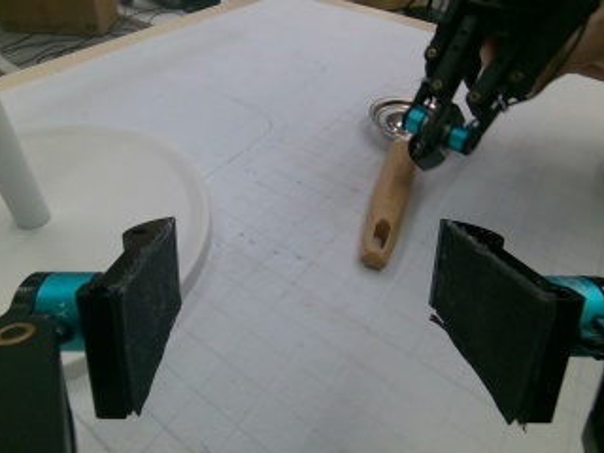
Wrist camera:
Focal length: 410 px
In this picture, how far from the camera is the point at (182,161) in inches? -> 11.1 inches
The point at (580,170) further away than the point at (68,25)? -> No
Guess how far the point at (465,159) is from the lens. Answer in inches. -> 13.6 inches
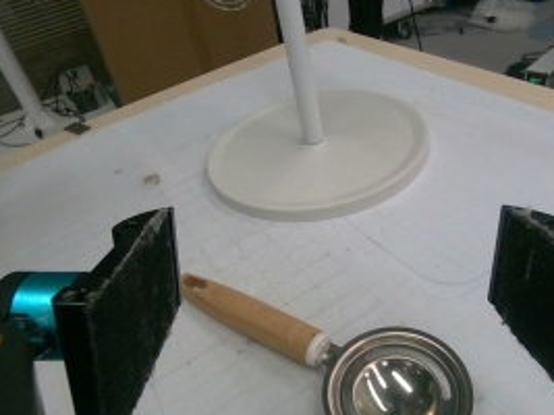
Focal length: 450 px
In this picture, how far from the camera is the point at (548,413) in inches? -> 8.0 inches
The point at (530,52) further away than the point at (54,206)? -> Yes
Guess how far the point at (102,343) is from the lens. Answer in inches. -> 2.7 inches
